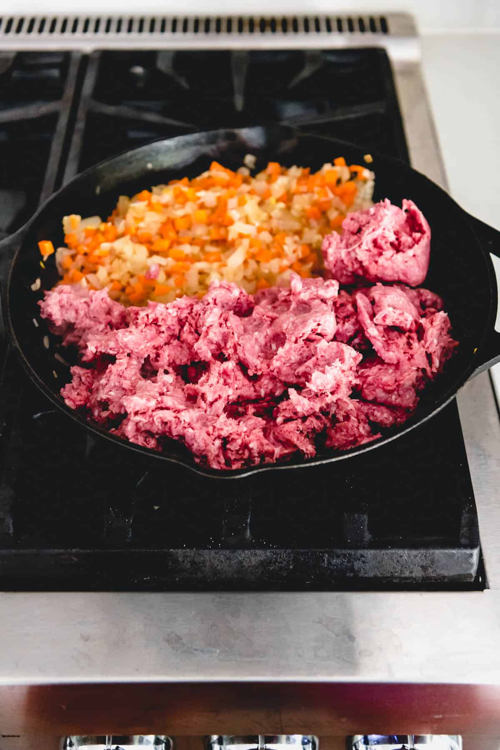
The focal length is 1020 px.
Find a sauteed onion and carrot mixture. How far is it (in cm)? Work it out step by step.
Position in the image: (213, 232)
Endpoints: (58, 265), (370, 196)
Size in the image = √((370 − 58)² + (265 − 196)²) = 320 px
Real size ≈ 22.3 cm
Distance from the camera = focal length × real size ÷ size in the image = 1020 × 22.3 ÷ 320 = 71.1 cm
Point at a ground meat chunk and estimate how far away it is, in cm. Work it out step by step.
Position in the image: (268, 354)
Endpoints: (63, 393), (447, 318)
Size in the image = √((447 − 63)² + (393 − 318)²) = 391 px
Real size ≈ 23.3 cm
Distance from the camera = focal length × real size ÷ size in the image = 1020 × 23.3 ÷ 391 = 60.8 cm
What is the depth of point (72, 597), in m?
0.570
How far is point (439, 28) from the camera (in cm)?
90.3
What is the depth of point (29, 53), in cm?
85.6
